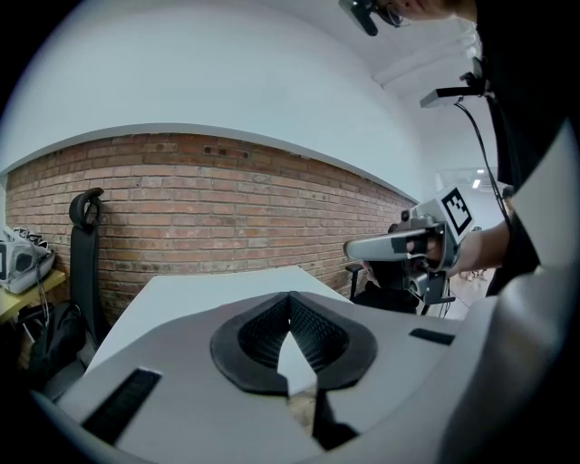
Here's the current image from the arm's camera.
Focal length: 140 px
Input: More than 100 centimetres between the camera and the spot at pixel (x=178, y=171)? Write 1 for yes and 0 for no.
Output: 0
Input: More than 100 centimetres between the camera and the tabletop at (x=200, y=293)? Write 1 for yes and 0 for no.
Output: 0
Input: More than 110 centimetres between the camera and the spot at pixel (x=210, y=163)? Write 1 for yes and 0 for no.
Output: 0
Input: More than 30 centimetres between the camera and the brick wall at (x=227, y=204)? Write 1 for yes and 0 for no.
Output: 1
